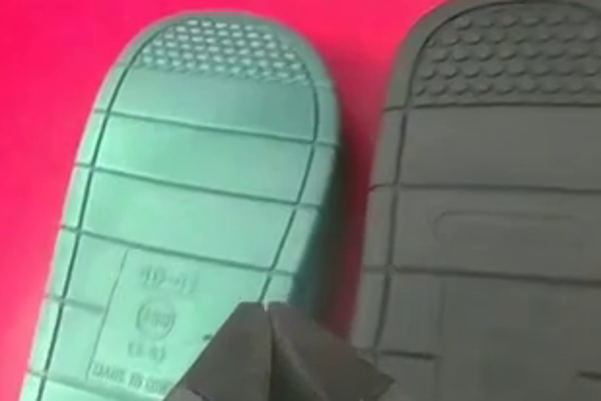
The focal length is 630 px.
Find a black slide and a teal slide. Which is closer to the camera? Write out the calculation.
Black slide: pixel (530, 230), depth ≈ 16.9 cm
Teal slide: pixel (177, 230), depth ≈ 22.5 cm
Compare the depths: 16.9 < 22.5
Closer: black slide
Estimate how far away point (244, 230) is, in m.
0.219
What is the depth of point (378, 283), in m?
0.181
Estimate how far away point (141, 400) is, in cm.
20.7
